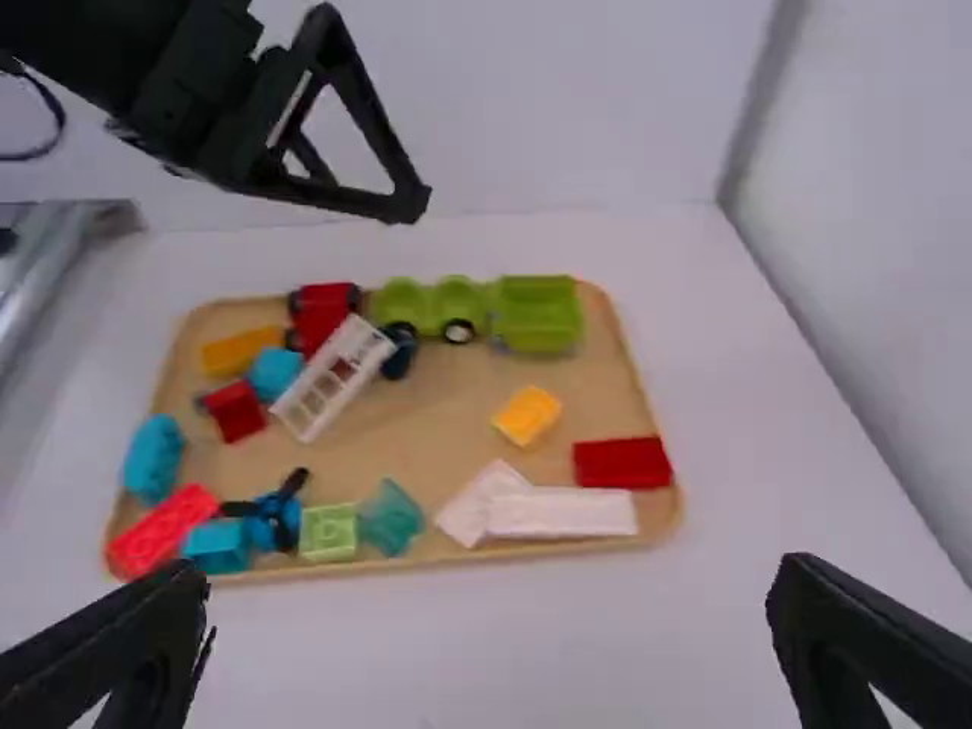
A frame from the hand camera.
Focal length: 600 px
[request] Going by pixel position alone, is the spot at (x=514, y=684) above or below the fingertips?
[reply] In the image, the spot at (x=514, y=684) is below the fingertips.
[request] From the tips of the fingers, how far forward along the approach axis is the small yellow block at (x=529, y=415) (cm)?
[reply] Roughly 31 cm.
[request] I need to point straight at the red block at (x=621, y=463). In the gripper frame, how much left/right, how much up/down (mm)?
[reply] The alignment correction needed for the red block at (x=621, y=463) in the gripper's own frame is 90 mm to the right and 163 mm down.
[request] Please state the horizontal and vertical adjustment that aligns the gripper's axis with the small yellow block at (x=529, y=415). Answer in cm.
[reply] Move 3 cm to the right and 15 cm down.
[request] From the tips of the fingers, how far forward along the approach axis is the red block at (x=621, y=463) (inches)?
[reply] Approximately 11 in.
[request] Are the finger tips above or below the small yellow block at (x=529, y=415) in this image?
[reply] The finger tips appear below the small yellow block at (x=529, y=415) in the image.
